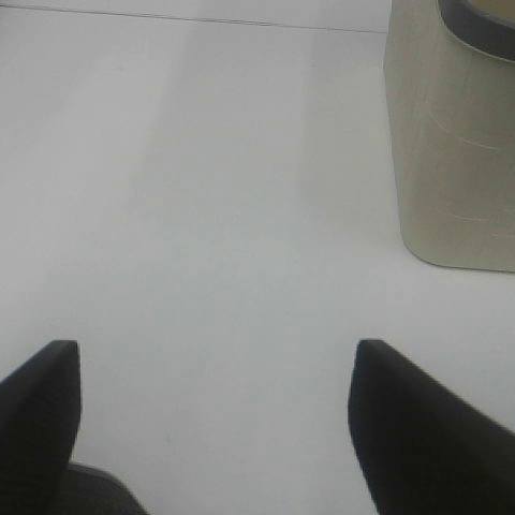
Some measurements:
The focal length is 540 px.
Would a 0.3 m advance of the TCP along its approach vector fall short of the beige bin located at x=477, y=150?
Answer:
Nope
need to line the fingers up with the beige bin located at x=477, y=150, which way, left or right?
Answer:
Right
